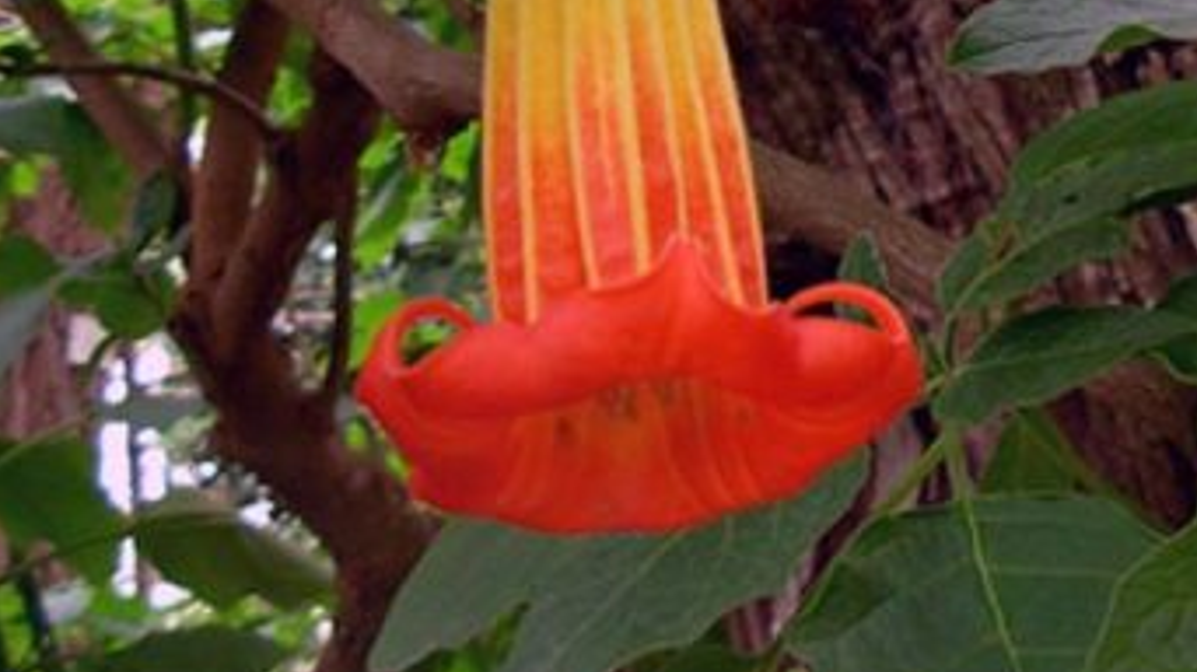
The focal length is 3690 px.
Subtracting the depth of the flared flower mouth @ [638, 404] from that of the spot at [292, 194] gives 43.3 cm.
The spot at [512, 211] appears at a camera distance of 49.2 cm.
The camera sees the spot at [628, 456] at a depth of 50.4 cm.
The camera depth at the spot at [659, 288] is 46.7 cm.
Measured in 3D, the distance from the flared flower mouth @ [638, 404] to the spot at [512, 211] is 3.6 cm.
Measured in 3D, the distance from the spot at [628, 456] to the spot at [659, 288] is 4.5 cm.
